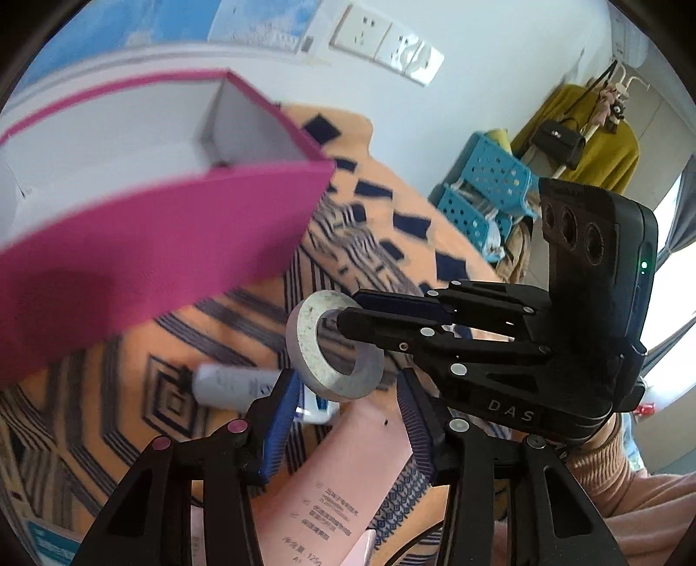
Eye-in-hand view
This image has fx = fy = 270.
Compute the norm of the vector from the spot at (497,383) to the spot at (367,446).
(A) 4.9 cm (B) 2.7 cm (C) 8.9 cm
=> (C)
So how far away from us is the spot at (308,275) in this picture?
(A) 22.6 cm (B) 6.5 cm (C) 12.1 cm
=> (A)
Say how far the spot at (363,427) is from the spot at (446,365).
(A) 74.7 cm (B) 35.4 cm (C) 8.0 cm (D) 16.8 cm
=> (C)
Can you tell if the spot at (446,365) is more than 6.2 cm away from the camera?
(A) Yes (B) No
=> (A)
